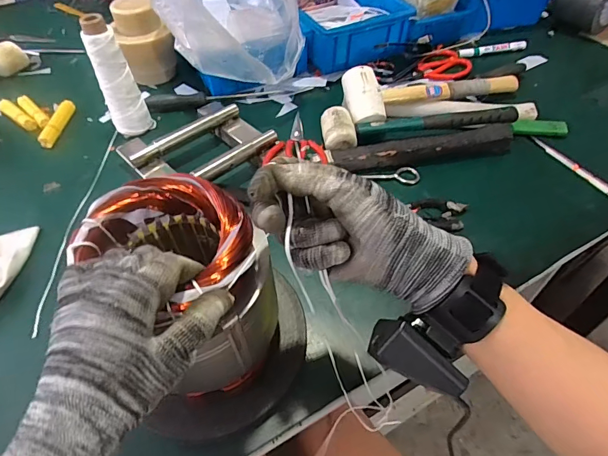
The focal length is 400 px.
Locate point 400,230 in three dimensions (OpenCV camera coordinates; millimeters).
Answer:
(62, 1, 259)

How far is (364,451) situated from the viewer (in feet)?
1.666

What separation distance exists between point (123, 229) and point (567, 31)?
2.901 feet

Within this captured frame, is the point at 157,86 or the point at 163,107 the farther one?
the point at 157,86

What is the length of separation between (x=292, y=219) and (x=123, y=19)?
1.897 ft

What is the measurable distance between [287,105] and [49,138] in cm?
37.1

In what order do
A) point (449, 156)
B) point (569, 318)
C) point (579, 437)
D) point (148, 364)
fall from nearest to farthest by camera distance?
1. point (148, 364)
2. point (579, 437)
3. point (449, 156)
4. point (569, 318)

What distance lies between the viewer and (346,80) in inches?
24.19

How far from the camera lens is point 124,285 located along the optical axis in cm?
23.5

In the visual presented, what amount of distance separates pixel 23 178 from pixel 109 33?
0.241m

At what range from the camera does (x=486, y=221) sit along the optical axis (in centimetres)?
51.7

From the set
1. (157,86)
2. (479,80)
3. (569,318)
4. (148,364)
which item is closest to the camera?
(148,364)

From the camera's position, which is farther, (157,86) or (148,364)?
(157,86)

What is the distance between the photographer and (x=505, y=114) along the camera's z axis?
57.9 centimetres

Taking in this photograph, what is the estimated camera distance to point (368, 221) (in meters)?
0.257

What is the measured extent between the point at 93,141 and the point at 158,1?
0.230 m

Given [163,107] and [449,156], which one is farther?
[163,107]

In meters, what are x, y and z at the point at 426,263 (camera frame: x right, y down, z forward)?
(0.081, 0.024, 0.267)

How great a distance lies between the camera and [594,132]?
27.77 inches

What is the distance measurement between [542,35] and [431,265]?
0.786m

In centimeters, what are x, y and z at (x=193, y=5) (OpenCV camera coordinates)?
(-14.2, -28.7, 52.0)

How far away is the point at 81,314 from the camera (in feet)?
0.744

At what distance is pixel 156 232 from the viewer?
354 mm
